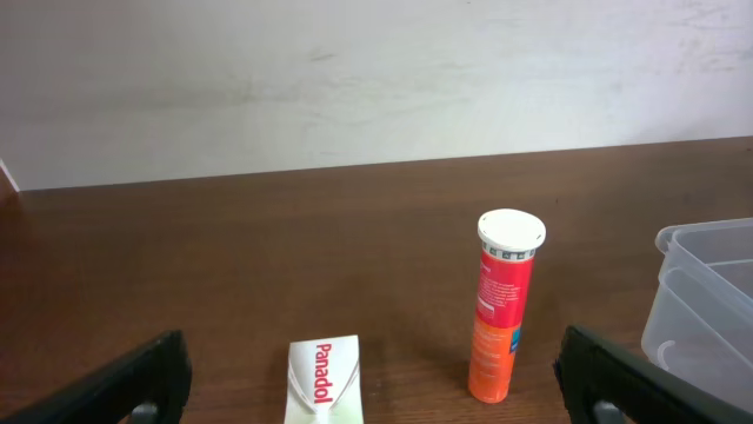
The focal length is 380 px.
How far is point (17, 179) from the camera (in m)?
0.603
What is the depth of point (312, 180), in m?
0.585
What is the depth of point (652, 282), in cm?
35.1
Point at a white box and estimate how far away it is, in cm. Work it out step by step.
Location: (322, 359)
Edge pixels: (288, 379), (359, 379)
Size in pixels = 359 − 288 = 71 px
True size ≈ 4.7 cm
Depth = focal length × true size / size in pixels = 380 × 4.7 / 71 = 25.2 cm
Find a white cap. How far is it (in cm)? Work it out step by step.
Location: (511, 230)
Edge pixels: (478, 230), (545, 230)
Size in pixels = 545 − 478 = 67 px
True size ≈ 3.5 cm
Depth = focal length × true size / size in pixels = 380 × 3.5 / 67 = 19.9 cm
